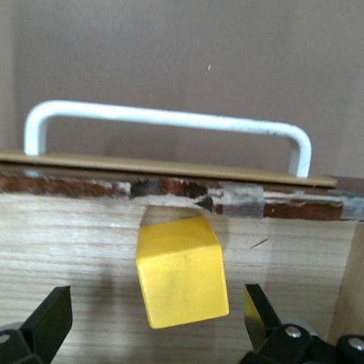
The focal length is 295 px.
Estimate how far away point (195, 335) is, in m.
0.24
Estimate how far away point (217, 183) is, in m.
0.15
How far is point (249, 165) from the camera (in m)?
0.33
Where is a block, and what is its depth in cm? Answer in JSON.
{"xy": [183, 270], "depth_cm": 16.5}
